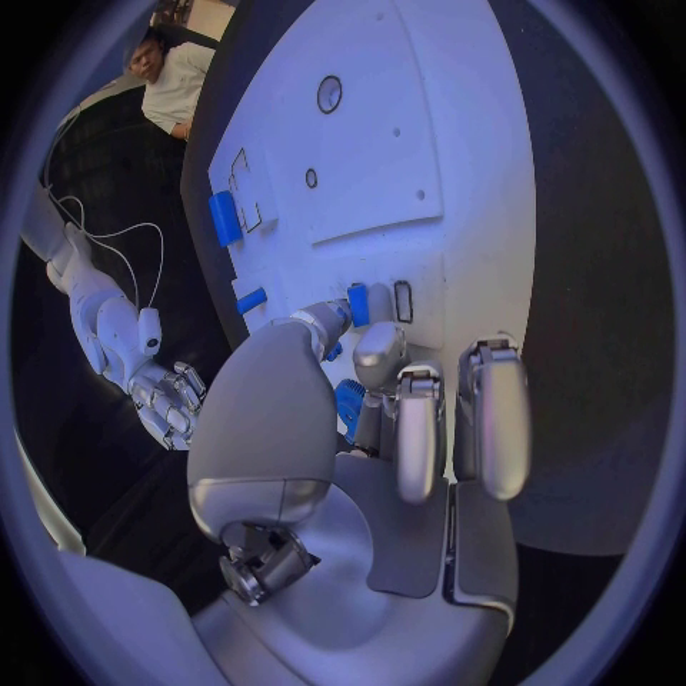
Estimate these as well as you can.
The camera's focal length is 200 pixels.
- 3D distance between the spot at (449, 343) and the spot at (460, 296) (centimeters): 2.9
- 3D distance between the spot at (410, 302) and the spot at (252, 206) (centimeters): 16.9
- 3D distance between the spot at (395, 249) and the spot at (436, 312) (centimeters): 4.2
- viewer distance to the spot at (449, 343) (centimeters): 12.3
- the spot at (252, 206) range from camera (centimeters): 16.3
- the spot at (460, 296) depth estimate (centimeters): 10.6
